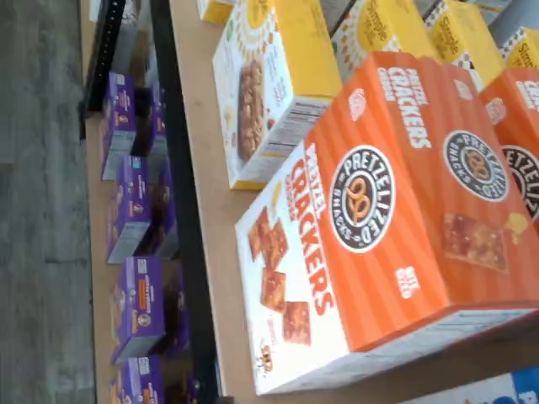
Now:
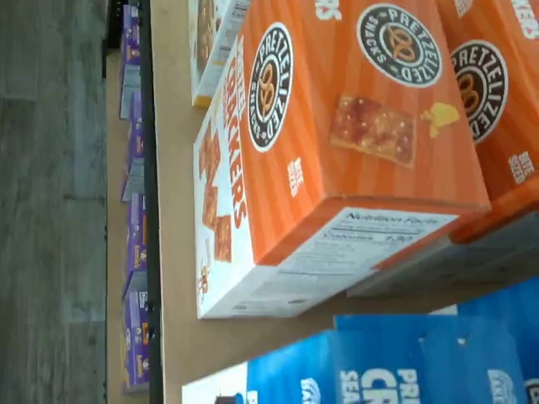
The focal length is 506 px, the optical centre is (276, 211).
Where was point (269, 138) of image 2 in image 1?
[365, 242]
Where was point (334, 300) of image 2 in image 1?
hidden
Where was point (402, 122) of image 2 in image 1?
[493, 234]
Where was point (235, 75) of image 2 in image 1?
[305, 176]
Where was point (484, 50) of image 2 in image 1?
[520, 155]
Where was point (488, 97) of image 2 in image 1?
[527, 194]
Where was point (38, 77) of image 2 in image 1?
[15, 141]
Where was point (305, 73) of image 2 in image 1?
[412, 196]
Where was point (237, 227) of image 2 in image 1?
[320, 315]
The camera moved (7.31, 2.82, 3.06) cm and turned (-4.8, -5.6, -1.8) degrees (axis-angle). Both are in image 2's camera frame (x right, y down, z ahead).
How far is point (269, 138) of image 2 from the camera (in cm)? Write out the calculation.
Match in image 1: (365, 242)
Lens distortion: small
With the camera's turn undone = (365, 242) rotated by (4.8, 5.6, 1.8) degrees = (416, 203)
Shift in x = 416 - 269 = 147 px
Pixels from centre = 416 - 276 = 140 px
Depth = (focal length × move right - pixels from centre × move ahead) / shift = (506 × 7.31 - 140 × 3.06) / 147 = (3698.86 - 428.4) / 147 = 3270.46 / 147 = 22.2 cm
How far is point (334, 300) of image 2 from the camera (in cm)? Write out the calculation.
Match in image 1: hidden, so can't triangulate
Estimated depth ≈ 38.5 cm
